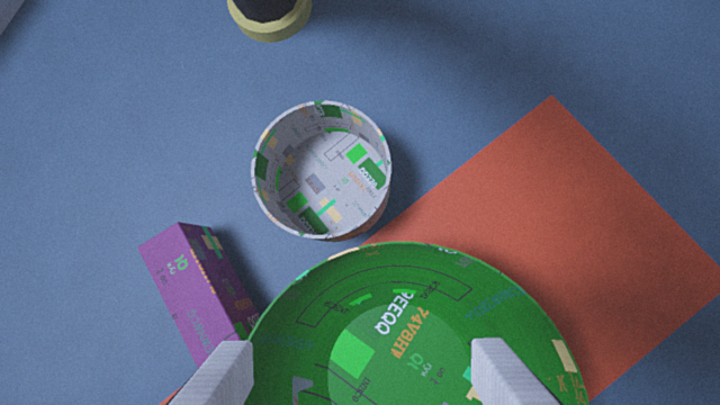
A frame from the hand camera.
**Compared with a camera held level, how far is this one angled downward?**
about 80 deg

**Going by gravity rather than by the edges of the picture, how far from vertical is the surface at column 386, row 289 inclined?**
about 40 deg

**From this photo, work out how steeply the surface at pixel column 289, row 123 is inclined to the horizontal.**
about 90 deg

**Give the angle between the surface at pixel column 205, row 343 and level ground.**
about 0 deg

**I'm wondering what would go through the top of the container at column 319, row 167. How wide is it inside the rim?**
about 11.1 cm

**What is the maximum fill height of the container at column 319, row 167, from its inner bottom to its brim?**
about 6.7 cm

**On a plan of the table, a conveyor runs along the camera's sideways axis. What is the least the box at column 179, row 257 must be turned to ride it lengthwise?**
about 58 deg

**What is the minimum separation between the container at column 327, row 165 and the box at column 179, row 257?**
about 7.1 cm

